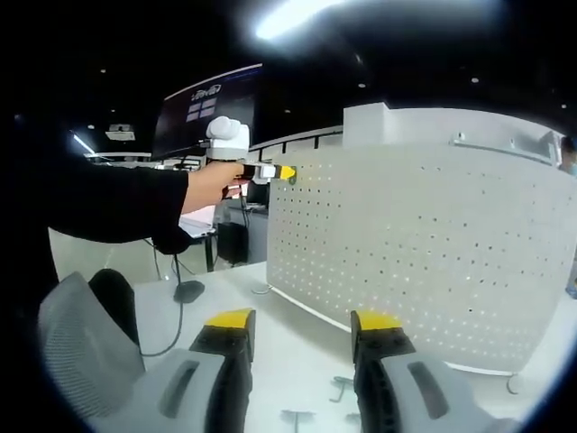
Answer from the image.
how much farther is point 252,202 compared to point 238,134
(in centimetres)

266.6

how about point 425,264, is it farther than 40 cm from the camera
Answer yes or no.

No.

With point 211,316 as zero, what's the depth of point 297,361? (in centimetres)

-9.3

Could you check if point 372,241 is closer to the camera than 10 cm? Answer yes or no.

No.

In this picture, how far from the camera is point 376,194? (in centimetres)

30.4

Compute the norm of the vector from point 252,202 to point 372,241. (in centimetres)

280.0

